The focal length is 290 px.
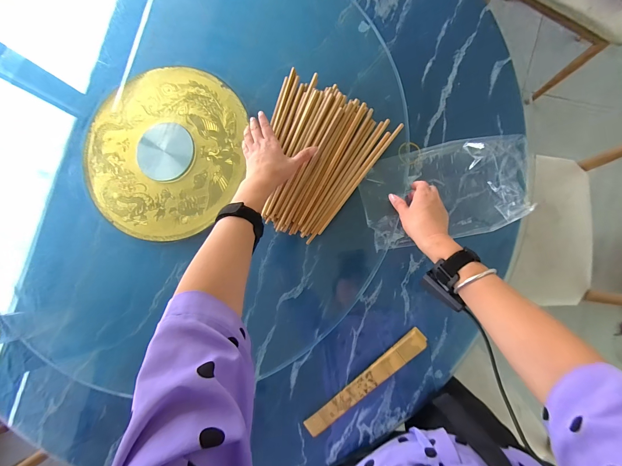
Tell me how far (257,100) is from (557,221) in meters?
0.854

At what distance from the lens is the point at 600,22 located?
2.800ft

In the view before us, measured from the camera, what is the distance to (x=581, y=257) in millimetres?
793

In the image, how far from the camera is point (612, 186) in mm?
1190

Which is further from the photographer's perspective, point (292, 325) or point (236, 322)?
point (292, 325)

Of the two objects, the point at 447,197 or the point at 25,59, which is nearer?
the point at 447,197

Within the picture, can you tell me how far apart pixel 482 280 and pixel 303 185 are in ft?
1.047

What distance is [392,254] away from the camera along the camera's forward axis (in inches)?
21.73

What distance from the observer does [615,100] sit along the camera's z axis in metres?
1.247

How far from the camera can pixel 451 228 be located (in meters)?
0.543

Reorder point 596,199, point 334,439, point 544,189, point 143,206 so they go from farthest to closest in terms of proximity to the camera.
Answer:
1. point 596,199
2. point 544,189
3. point 143,206
4. point 334,439

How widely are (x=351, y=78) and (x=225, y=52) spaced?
0.895ft

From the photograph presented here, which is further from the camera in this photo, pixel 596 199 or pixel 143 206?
pixel 596 199

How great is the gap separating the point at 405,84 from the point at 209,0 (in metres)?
0.466

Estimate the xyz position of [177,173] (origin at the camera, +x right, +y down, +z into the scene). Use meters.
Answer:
(-0.274, -0.122, 0.592)

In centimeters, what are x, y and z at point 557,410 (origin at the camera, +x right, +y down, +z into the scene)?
(23.2, 16.7, 27.2)

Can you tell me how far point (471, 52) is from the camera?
574mm

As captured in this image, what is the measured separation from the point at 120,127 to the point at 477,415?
904mm

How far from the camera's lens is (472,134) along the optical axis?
55.6cm

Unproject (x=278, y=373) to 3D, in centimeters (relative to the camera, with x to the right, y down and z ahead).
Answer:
(-6.3, 27.0, 55.4)

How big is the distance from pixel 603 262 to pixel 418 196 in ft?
4.389

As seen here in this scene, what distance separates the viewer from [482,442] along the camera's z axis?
1.235ft

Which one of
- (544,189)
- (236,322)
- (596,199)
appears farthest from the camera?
(596,199)
